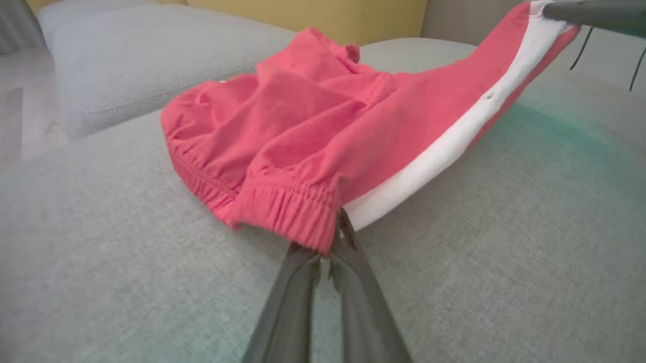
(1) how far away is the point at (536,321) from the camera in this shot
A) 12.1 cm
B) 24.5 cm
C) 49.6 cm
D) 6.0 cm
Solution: A)
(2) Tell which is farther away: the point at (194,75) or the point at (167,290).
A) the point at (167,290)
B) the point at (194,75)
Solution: B)
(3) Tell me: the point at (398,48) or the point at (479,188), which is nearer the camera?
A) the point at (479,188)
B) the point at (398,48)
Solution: A)
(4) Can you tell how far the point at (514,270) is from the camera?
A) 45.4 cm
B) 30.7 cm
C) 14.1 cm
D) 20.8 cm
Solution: C)
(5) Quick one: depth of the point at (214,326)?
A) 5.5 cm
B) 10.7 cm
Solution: B)
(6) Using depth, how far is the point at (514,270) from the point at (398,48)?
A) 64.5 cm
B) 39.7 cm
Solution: B)
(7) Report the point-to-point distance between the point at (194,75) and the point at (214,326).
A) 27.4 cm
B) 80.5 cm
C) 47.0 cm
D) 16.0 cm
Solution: C)
